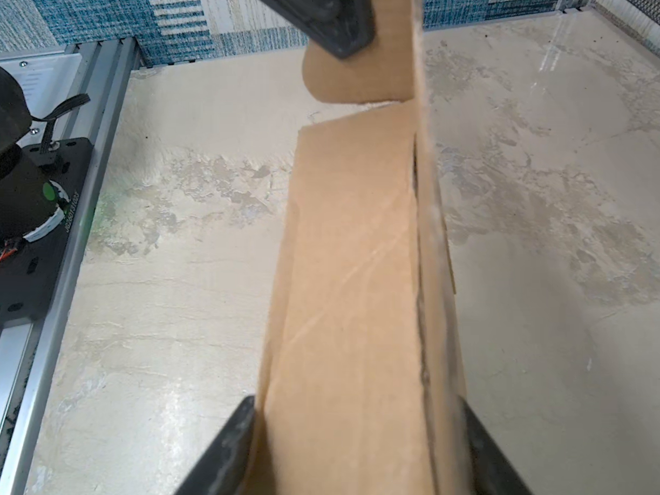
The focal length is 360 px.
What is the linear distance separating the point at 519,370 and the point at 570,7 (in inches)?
25.29

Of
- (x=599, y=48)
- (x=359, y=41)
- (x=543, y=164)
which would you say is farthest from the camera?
(x=599, y=48)

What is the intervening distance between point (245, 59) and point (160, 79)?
4.44 inches

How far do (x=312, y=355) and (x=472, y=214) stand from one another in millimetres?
282

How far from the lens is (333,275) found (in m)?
0.10

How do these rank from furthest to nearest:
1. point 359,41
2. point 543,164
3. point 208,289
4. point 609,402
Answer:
point 543,164 → point 208,289 → point 609,402 → point 359,41

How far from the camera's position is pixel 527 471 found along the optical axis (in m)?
0.23

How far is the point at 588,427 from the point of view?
237mm

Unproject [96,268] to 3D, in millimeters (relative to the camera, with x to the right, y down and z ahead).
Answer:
(-197, 15, 327)

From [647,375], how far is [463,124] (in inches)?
10.66

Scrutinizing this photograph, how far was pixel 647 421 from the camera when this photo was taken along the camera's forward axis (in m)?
0.24

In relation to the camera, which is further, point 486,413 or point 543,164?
point 543,164

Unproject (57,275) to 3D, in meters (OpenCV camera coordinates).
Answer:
(-0.225, 0.020, 0.322)

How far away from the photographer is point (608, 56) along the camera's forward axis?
0.45 metres

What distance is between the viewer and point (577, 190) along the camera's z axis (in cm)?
33.9

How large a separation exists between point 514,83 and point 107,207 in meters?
0.48

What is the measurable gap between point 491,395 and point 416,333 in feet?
0.67

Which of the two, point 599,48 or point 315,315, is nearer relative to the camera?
point 315,315

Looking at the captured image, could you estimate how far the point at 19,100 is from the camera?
277mm

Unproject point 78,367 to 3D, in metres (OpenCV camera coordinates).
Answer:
(-0.180, 0.079, 0.283)

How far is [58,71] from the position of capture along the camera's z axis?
492 millimetres

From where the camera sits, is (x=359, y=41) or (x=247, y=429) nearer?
(x=247, y=429)

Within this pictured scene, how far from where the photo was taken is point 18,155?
0.30 meters
